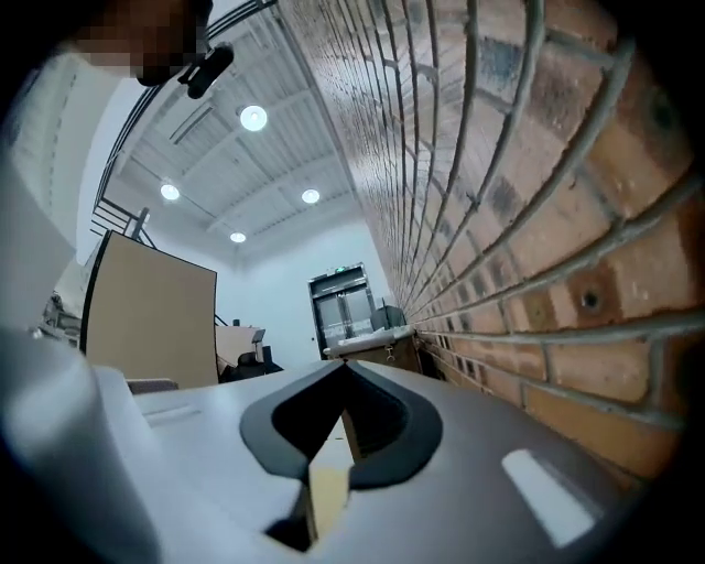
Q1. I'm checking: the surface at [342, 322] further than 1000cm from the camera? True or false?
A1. false

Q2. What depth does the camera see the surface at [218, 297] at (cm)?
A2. Roughly 454.7cm.

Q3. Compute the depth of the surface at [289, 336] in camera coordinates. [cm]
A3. The depth is 473.7cm.

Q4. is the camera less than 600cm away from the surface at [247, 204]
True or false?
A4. true

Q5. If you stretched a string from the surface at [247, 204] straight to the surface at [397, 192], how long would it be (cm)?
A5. They're about 554.4cm apart.

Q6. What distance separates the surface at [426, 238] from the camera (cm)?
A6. About 43.8cm.

